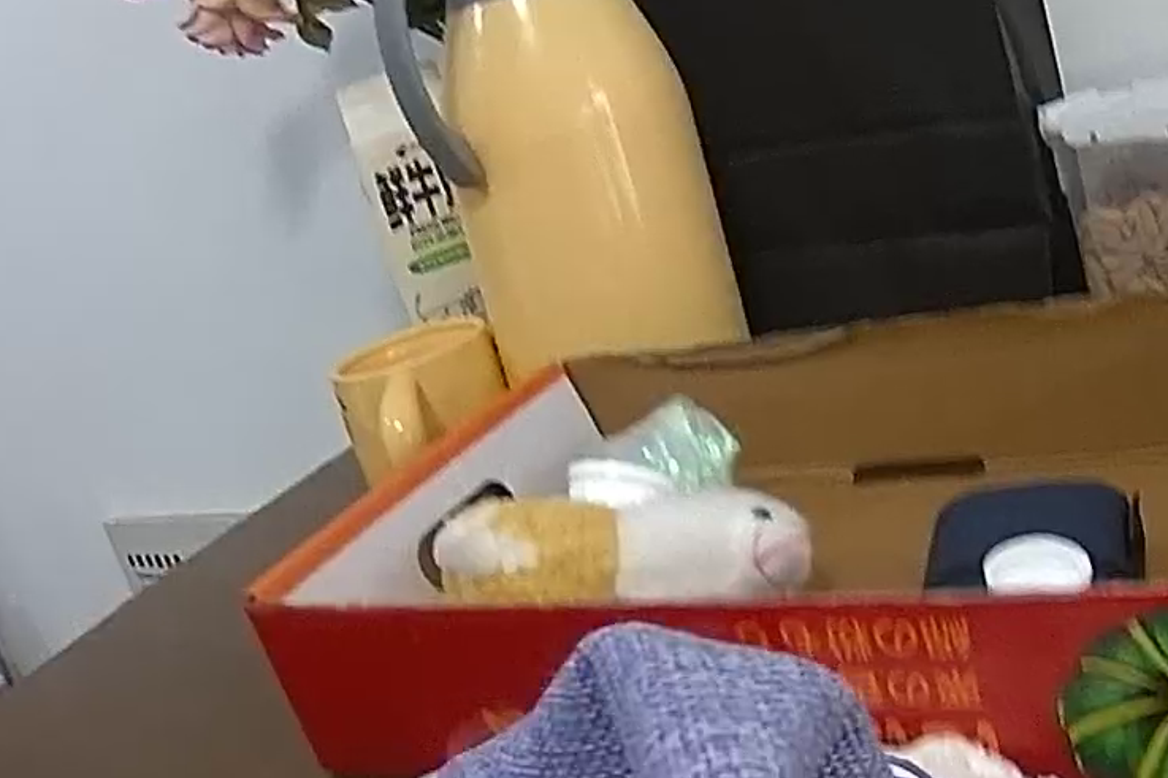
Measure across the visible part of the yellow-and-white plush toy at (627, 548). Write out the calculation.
Real size ≈ 12.4 cm
Edges: (433, 557), (810, 540)
Size in pixels = √((810 - 433)² + (557 - 540)²) = 377 px
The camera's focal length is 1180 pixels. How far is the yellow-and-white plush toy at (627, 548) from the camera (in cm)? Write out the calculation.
Distance = focal length · real size / size in pixels = 1180 · 12.4 / 377 = 38.8 cm
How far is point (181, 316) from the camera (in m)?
1.140
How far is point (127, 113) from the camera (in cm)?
104.8
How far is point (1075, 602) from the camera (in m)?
0.251
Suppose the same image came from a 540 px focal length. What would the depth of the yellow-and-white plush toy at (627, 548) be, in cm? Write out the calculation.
Distance = focal length · real size / size in pixels = 540 · 12.4 / 377 = 17.8 cm
